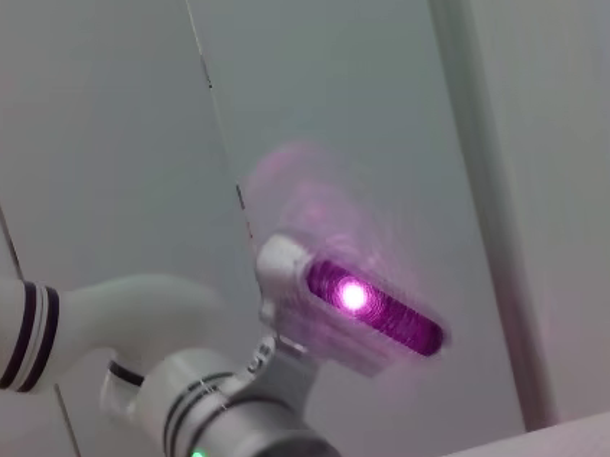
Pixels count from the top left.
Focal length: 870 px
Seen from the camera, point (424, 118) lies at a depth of 1.20 metres.
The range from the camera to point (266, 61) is 1.21 metres.
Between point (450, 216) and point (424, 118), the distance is 0.14 metres.
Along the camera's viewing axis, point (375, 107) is 1.20 metres out.
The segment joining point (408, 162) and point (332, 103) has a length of 0.13 metres.
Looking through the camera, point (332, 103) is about 1.21 metres away.
